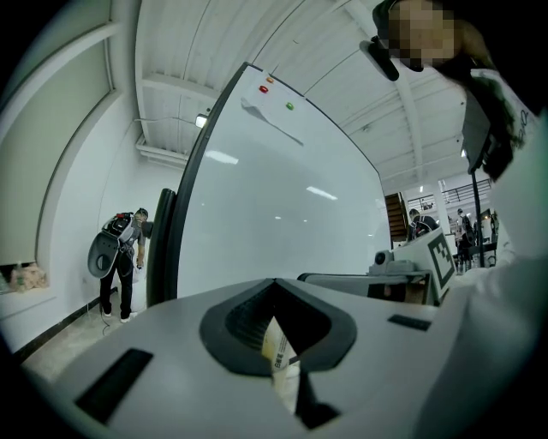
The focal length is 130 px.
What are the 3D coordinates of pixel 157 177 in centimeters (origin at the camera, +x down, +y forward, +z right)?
(-66.9, 159.8, -185.9)

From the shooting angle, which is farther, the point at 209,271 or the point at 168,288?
the point at 209,271

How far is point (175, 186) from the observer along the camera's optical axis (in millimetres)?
1740

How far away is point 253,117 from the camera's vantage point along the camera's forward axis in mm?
255

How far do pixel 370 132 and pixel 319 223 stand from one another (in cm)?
237.7

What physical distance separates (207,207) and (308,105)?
57.1cm

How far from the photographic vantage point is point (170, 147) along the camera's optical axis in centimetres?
167.8

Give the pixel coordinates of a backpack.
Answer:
(118, 225)

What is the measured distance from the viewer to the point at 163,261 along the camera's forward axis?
12.6cm

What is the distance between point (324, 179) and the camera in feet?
1.177

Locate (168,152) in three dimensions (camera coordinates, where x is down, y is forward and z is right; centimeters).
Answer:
(-108.9, 162.3, -171.5)

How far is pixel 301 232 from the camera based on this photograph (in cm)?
27.1

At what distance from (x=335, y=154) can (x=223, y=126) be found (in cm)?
40.4

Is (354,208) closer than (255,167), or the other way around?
(255,167)

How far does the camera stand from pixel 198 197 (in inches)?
6.68

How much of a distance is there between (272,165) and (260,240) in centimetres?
15.6

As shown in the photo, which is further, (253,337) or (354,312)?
(253,337)

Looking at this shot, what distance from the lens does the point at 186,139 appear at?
156.7cm
